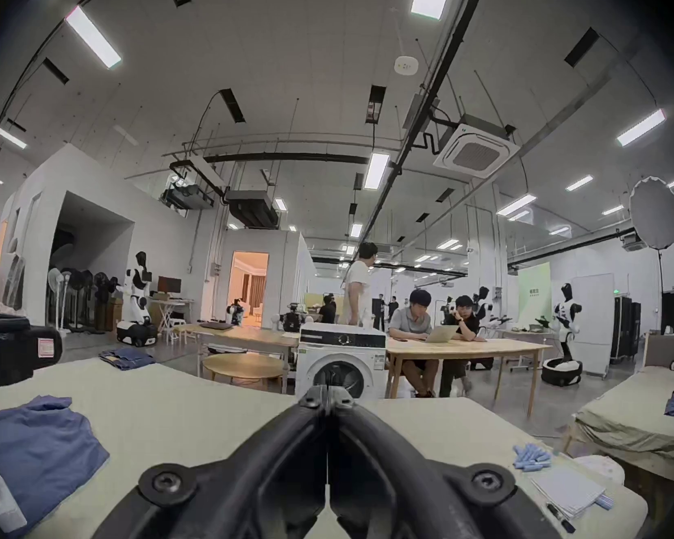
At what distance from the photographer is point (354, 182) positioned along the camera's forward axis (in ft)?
25.664

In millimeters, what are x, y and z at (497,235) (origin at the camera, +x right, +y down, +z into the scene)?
(4988, -1133, 6083)

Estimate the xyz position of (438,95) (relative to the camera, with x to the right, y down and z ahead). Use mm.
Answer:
(2100, -3601, 3626)

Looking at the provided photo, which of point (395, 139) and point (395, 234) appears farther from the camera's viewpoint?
point (395, 234)

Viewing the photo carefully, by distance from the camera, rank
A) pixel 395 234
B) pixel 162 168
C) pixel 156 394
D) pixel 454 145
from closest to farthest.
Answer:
pixel 156 394, pixel 454 145, pixel 162 168, pixel 395 234

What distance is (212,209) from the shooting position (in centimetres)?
594.3

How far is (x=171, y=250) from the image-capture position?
16.581 ft

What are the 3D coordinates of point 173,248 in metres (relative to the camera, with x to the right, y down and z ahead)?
(-4.305, -0.630, 5.107)

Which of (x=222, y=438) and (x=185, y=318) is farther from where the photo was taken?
(x=185, y=318)

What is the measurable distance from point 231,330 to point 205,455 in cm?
144.0

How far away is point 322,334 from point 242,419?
34.11 inches

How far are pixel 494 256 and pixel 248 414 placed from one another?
291.61 inches

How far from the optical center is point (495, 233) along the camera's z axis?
6.100 meters

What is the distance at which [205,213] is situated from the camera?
590.2 cm

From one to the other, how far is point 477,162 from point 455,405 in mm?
3503

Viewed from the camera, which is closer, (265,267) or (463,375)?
(463,375)

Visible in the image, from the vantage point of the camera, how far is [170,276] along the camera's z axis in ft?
16.436

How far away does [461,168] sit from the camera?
3206 mm

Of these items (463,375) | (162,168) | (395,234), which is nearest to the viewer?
(463,375)

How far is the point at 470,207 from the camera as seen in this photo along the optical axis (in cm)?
655.9

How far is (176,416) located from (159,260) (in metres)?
5.601

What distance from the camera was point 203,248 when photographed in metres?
5.746

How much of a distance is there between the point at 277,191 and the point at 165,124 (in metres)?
4.847
